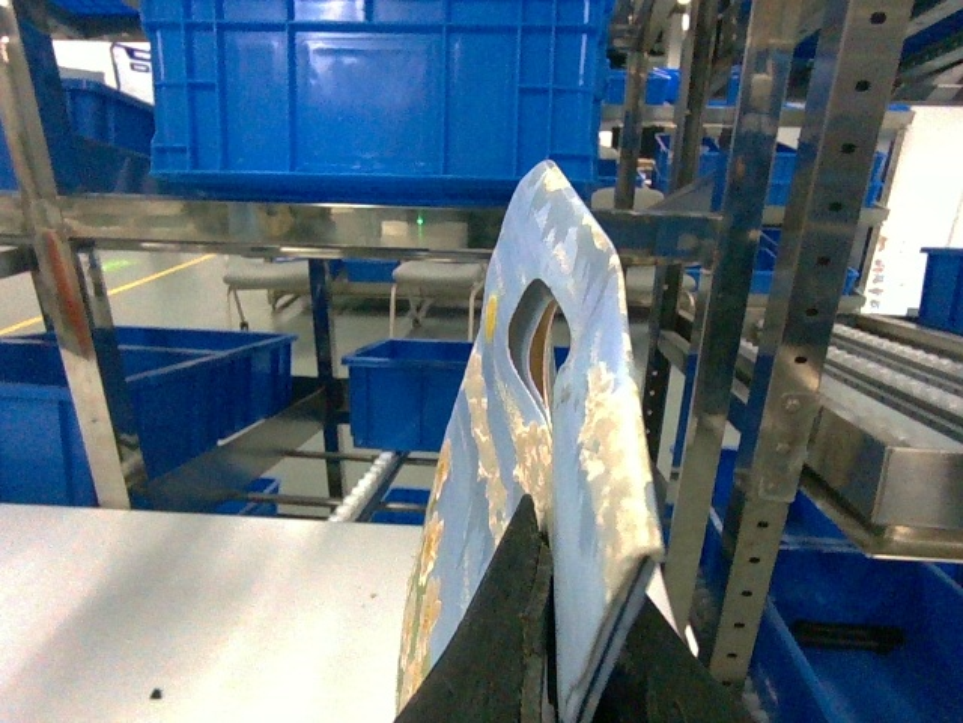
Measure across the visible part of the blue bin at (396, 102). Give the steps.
Physical size ≈ 39.5 cm
Opposite edges: (157, 102), (599, 102)
Size in pixels = 599 − 157 = 442 px
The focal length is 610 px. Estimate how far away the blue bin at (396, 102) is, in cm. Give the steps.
Depth = focal length × physical size ÷ size in pixels = 610 × 39.5 ÷ 442 = 54.5 cm
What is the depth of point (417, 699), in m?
0.06
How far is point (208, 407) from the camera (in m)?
1.05
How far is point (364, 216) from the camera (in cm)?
54.5
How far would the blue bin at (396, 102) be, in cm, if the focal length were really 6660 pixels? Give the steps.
Depth = focal length × physical size ÷ size in pixels = 6660 × 39.5 ÷ 442 = 595.2 cm
